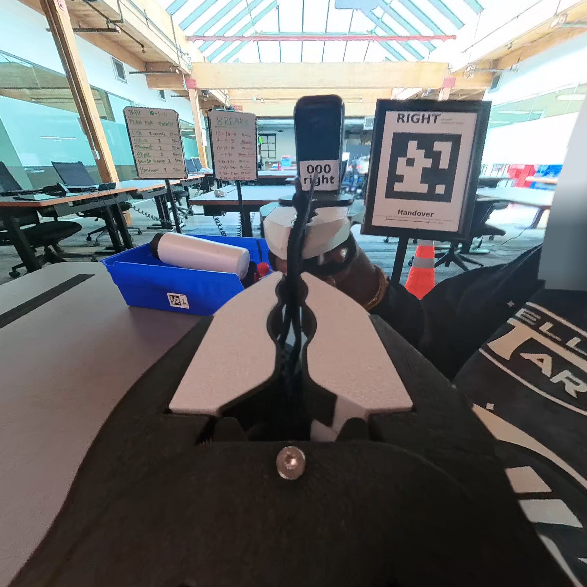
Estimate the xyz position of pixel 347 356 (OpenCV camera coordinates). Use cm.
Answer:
(1.7, 2.0, 7.8)

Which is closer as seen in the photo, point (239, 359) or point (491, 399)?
point (239, 359)

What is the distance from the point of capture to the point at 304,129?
0.738 feet

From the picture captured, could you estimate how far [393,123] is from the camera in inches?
22.44

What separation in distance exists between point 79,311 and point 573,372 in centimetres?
71.9

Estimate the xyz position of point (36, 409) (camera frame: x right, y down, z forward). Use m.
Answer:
(-0.308, 0.139, 0.295)

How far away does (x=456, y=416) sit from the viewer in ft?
0.200

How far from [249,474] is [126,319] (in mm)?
523

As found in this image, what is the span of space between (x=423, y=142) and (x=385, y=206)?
16.1 centimetres

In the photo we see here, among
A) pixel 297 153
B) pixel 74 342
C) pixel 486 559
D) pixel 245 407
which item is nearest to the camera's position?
pixel 486 559

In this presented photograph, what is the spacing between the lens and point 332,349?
0.263 ft

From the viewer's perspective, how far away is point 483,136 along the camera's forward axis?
55.2 centimetres

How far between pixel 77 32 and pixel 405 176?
22.460 ft

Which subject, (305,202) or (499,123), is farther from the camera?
(499,123)

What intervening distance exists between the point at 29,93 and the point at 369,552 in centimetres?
665.6

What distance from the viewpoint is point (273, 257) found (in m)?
0.219

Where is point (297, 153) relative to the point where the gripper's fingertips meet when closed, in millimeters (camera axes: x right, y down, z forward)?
(5, -127, 97)

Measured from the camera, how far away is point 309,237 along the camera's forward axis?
0.486 ft

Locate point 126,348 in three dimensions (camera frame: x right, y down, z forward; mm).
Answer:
(-266, 87, 393)

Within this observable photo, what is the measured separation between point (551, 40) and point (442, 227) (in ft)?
21.770

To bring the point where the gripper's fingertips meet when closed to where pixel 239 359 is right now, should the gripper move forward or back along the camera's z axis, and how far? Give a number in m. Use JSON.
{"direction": "back", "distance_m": 0.067}

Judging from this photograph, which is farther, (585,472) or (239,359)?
(585,472)

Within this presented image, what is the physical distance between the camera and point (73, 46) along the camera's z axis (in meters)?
3.275

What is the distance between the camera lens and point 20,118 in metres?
3.898

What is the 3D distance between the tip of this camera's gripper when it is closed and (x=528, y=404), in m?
0.238

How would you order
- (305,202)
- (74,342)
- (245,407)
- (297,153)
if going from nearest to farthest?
(245,407) → (305,202) → (297,153) → (74,342)

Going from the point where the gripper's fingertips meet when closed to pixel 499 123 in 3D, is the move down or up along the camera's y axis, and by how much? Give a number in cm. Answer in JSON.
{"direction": "up", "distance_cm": 327.2}
